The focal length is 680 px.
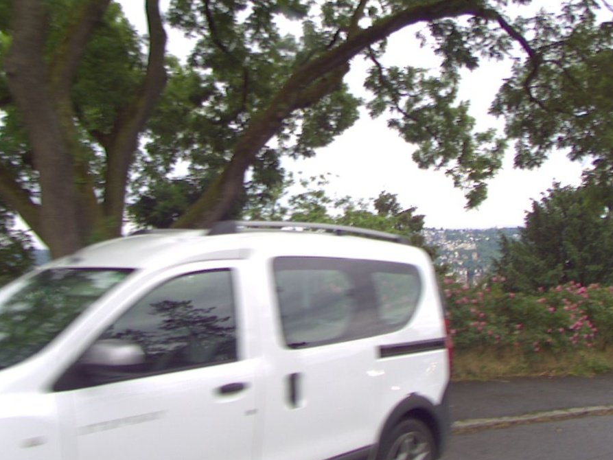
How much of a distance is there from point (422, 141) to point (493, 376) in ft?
26.2

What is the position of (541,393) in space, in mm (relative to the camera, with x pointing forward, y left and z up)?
(9054, -3088, -2076)

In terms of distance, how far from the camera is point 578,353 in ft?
37.3

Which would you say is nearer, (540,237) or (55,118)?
(55,118)

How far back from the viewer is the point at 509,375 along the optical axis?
33.9 feet

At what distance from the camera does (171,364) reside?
3862mm

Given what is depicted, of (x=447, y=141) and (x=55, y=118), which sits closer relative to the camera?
(x=55, y=118)

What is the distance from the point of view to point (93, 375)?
14.4 ft

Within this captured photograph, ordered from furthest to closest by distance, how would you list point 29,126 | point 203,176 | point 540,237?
point 540,237 → point 203,176 → point 29,126

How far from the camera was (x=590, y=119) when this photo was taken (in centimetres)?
1242

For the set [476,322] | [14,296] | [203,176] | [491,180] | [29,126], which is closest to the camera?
[14,296]

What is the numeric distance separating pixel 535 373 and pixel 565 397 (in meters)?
1.73

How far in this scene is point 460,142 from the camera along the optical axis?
16896 mm

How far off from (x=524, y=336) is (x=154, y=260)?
9102mm

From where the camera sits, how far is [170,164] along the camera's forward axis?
59.8ft

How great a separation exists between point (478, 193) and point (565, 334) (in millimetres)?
5934

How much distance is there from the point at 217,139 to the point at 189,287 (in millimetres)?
12327

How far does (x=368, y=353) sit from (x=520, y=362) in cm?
754

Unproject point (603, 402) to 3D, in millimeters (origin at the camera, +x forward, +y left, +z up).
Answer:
(8599, -3676, -2078)

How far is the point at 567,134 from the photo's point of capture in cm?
1477

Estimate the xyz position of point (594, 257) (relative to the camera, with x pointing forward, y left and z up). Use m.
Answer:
(21.90, -8.95, -0.87)

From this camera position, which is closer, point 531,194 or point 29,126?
point 29,126

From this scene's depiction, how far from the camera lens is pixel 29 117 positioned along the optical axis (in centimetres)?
733
